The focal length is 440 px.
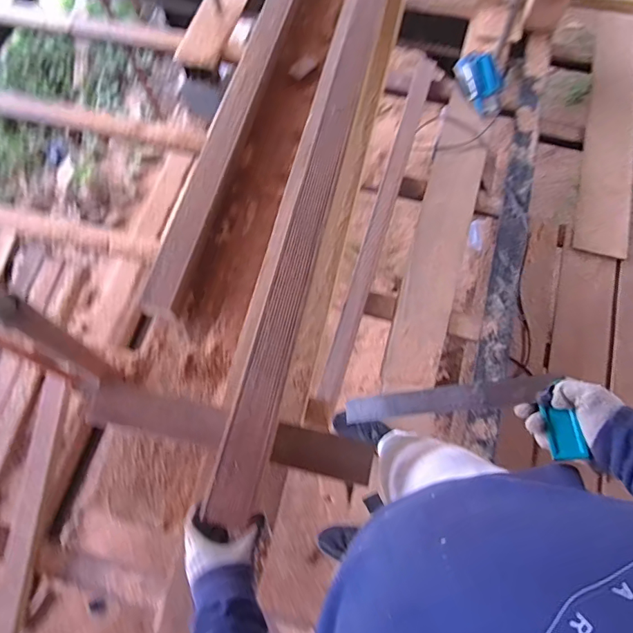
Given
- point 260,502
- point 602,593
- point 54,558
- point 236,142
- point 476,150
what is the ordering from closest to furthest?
1. point 602,593
2. point 260,502
3. point 236,142
4. point 54,558
5. point 476,150

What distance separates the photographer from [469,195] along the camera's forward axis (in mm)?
1662

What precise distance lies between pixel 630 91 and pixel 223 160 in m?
1.996

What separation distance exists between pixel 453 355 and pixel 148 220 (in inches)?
76.18

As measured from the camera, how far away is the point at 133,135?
1945mm

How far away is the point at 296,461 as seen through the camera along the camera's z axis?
2.328ft

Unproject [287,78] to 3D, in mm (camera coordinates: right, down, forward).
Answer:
(-74, -603, 1127)

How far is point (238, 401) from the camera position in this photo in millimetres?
689

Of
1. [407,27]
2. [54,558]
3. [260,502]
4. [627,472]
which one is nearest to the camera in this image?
[627,472]

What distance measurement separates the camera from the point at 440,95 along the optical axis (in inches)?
73.08

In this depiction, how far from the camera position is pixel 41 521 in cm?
130.6

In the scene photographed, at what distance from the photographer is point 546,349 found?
1587 mm

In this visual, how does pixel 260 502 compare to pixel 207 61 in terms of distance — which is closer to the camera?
pixel 260 502

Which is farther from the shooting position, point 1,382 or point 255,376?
point 1,382

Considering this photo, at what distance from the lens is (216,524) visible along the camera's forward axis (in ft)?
2.035

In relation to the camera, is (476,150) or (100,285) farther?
(100,285)

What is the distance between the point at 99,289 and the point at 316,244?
2081 mm

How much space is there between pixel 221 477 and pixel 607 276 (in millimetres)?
1558

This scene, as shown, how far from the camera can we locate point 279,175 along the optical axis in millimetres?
1007

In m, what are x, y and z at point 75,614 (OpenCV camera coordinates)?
(-1.094, 1.354, 2.019)

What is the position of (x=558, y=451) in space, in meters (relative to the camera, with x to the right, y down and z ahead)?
(0.304, 0.170, 0.558)

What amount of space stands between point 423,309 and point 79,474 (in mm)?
1254

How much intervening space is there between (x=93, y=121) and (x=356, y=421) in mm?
1936
